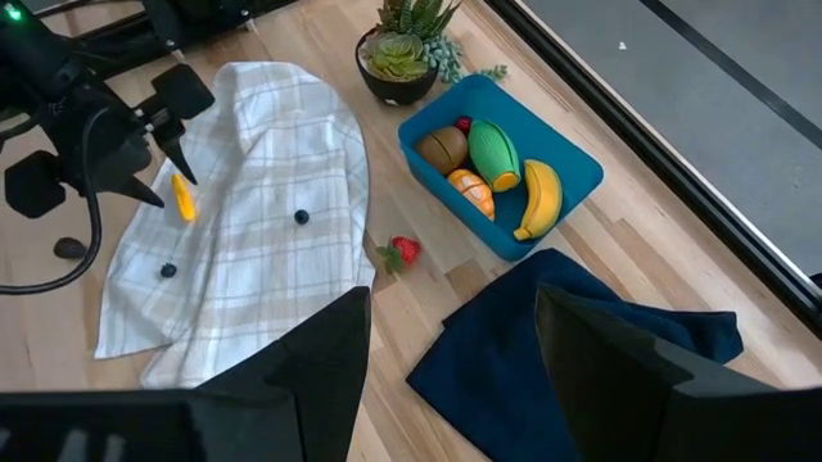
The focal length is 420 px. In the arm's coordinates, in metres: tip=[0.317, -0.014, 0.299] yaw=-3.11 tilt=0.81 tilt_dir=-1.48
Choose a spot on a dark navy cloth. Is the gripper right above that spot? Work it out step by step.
Dark navy cloth: pixel (495, 347)
Where the gripper would land: (449, 395)
Gap right in the picture ≈ 0.044 m
Gap up in the picture ≈ 0.043 m
Picture right, in the arm's axes = (cos(yaw), sin(yaw)) = (cos(-3.11), sin(-3.11)) = (-1.000, -0.032)
Picture up, in the arm's axes = (-sin(yaw), cos(yaw)) = (0.032, -1.000)
Move = gap right × picture right + gap up × picture up = 0.044 × (-1.000, -0.032) + 0.043 × (0.032, -1.000) = (-0.043, -0.044) m
New position = tip + move = (0.317, -0.014) + (-0.043, -0.044) = (0.274, -0.058) m
Distance to move = √((-0.043)² + (-0.044)²) = 0.062 m
Lined up (within 0.02 m)? 0.062 ≥ 0.02, so no
